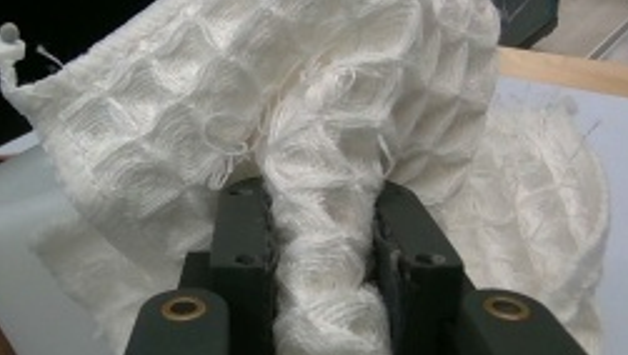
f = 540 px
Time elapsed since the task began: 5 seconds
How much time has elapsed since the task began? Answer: 5 seconds
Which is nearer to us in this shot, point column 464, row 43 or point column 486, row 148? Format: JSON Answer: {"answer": "point column 464, row 43"}
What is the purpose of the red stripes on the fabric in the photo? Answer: The fabric has no red stripes; it is plain white.
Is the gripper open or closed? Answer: Closed on the cloth
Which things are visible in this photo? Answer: The photo shows a textured cloth, dark gripper jaws with brass-coloured rings, and a pale surface with a wooden-looking edge.
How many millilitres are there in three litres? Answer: 3,000 millilitres
